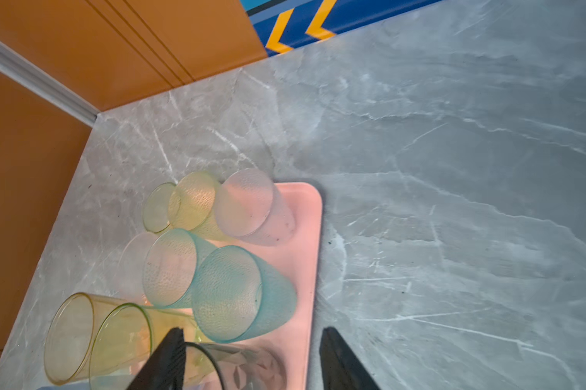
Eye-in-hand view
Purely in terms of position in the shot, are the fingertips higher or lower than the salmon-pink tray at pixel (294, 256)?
lower

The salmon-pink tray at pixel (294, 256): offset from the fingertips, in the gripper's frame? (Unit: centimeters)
right by 4.7 cm, down by 13.1 cm, forward by 20.7 cm

